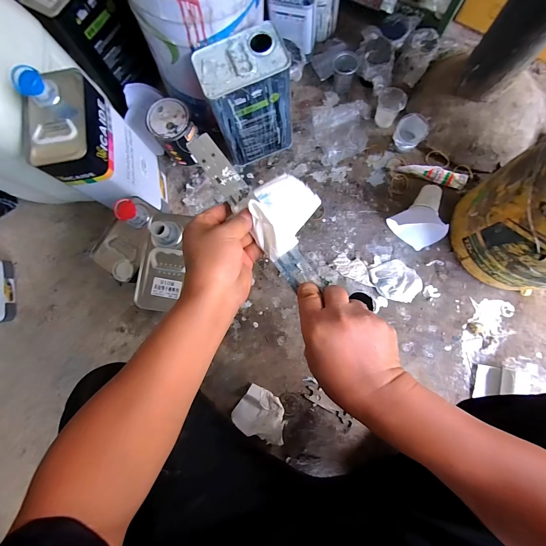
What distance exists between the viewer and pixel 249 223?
0.33m

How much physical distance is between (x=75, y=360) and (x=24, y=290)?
0.25 metres

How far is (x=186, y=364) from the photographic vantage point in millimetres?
272

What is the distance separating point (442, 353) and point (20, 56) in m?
1.06

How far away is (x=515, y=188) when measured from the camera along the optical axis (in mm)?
488

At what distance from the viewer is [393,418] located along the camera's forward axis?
0.807ft

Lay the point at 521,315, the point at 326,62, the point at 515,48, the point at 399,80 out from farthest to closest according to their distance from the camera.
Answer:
the point at 326,62
the point at 399,80
the point at 521,315
the point at 515,48

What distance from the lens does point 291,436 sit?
2.184 feet

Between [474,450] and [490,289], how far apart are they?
58.8 cm

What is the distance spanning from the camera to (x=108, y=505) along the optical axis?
246mm

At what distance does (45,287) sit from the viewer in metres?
0.77

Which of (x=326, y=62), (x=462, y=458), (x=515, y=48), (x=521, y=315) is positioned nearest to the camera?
(x=462, y=458)

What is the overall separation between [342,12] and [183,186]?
26.65 inches

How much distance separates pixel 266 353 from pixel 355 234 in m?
0.38

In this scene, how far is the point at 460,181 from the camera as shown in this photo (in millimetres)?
712

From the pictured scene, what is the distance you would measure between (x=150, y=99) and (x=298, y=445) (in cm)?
96.2

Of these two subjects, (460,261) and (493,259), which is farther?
(460,261)

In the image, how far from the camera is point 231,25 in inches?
20.98

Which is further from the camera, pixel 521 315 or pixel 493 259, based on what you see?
pixel 521 315

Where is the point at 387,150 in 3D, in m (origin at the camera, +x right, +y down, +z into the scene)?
(0.305, -0.327, 0.746)

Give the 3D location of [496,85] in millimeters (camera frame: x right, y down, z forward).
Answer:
(494, -413, 616)

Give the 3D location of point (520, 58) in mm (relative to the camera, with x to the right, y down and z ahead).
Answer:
(486, -421, 547)

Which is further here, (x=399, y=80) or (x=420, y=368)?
(x=399, y=80)
